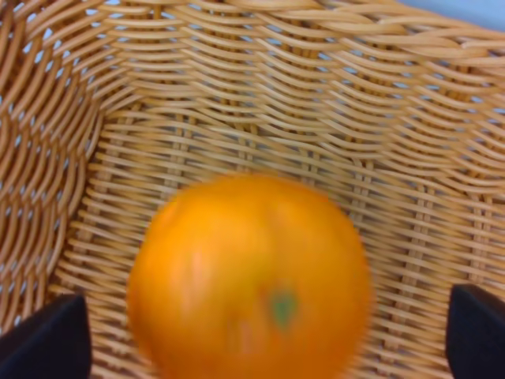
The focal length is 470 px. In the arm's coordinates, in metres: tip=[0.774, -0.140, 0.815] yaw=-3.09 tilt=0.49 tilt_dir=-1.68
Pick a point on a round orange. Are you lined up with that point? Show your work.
Round orange: pixel (249, 287)
Going straight down, the gripper lands at: (259, 300)
Offset right in the picture ≈ -0.004 m
Offset up in the picture ≈ 0.004 m
Picture right, in the arm's axes = (cos(yaw), sin(yaw)) = (cos(-3.09), sin(-3.09)) = (-0.999, -0.052)
Picture up, in the arm's axes = (-sin(yaw), cos(yaw)) = (0.052, -0.999)
Move = offset right * picture right + offset up * picture up = -0.004 * (-0.999, -0.052) + 0.004 * (0.052, -0.999) = (0.004, -0.004) m
Target = tip + move = (0.774, -0.140) + (0.004, -0.004) = (0.778, -0.144) m
Distance to move = sqrt(0.004^2 + (-0.004)^2) = 0.006 m
Lined up (within 0.02 m)? 0.006 < 0.02, so yes
